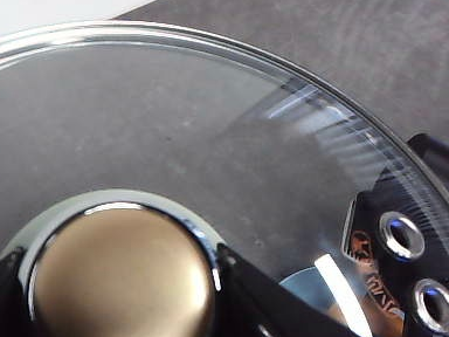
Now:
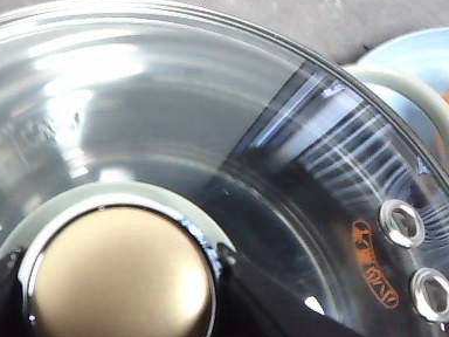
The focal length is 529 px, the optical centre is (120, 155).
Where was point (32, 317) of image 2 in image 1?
moved
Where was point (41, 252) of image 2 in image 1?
moved
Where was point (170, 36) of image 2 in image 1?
hidden
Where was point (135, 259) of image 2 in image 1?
moved
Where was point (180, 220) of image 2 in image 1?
moved
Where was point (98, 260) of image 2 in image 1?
moved
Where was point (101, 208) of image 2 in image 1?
moved
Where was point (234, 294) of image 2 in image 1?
on the gripper
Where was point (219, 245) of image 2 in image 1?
on the gripper
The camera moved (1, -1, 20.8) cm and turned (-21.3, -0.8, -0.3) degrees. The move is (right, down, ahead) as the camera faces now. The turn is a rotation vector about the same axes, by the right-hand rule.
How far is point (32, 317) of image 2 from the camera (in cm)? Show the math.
Same point in image 1: it moved, so can't triangulate
Depth by eye ≈ 10.7 cm
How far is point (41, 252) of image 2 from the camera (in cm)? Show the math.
Same point in image 1: it moved, so can't triangulate
Depth by eye ≈ 11.0 cm
